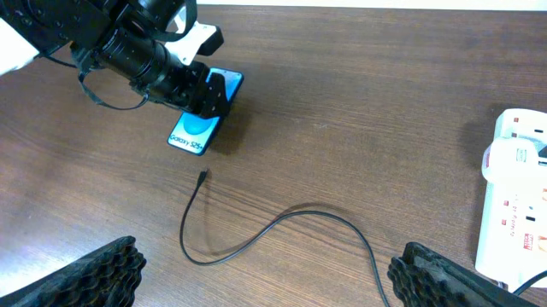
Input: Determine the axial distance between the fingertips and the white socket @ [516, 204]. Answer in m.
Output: About 0.183 m
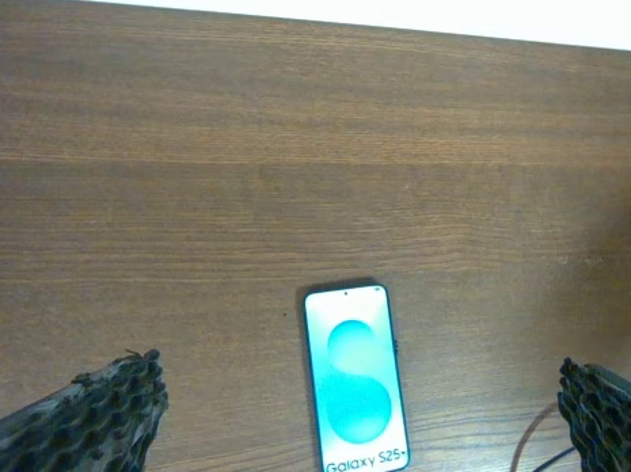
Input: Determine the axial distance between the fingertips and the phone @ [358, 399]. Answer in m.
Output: About 0.201 m
